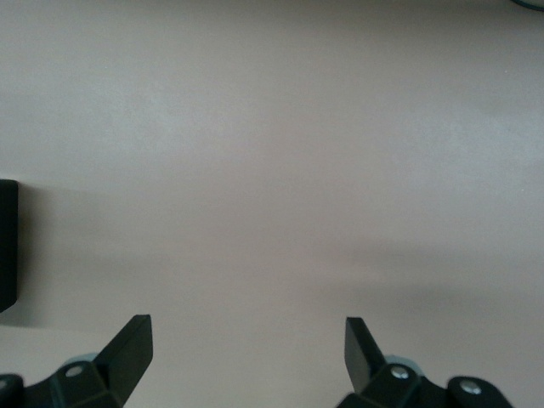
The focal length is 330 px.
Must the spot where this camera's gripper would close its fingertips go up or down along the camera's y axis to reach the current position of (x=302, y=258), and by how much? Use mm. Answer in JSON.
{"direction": "down", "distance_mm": 31}

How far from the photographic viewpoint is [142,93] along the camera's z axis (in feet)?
1.751

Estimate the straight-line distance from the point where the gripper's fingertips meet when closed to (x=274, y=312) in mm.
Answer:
423

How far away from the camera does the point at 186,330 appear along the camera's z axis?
0.575m

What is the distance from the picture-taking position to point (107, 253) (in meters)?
0.564

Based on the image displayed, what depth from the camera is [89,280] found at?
22.44 inches

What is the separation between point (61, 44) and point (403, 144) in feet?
1.895

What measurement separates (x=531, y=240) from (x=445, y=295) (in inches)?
6.56

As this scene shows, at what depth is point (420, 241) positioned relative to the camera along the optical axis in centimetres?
54.8

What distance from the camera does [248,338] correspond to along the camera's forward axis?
574 millimetres

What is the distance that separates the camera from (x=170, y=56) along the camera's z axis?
526 mm

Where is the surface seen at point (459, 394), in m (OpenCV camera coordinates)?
(0.053, 0.054, 0.093)

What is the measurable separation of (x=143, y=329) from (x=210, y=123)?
439mm

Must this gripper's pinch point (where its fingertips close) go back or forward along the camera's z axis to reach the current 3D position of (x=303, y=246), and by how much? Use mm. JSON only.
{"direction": "forward", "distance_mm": 390}

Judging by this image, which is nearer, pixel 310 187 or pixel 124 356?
pixel 124 356

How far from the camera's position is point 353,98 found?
52.6 cm

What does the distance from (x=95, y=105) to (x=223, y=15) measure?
0.833ft

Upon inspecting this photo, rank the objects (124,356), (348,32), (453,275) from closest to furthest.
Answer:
1. (124,356)
2. (348,32)
3. (453,275)

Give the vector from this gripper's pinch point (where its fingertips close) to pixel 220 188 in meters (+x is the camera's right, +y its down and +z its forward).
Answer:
(-0.078, -0.088, 0.383)

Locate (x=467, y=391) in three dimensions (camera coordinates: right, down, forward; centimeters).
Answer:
(5.6, 5.4, 9.4)

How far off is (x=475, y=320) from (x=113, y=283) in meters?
0.629

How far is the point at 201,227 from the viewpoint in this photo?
555 mm

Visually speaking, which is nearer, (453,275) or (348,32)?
(348,32)

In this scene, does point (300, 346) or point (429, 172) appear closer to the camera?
point (429, 172)

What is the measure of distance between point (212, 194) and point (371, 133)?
0.912 ft

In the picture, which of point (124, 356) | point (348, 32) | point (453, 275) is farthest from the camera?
point (453, 275)

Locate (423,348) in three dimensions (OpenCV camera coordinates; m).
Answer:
(0.260, 0.250, 0.567)
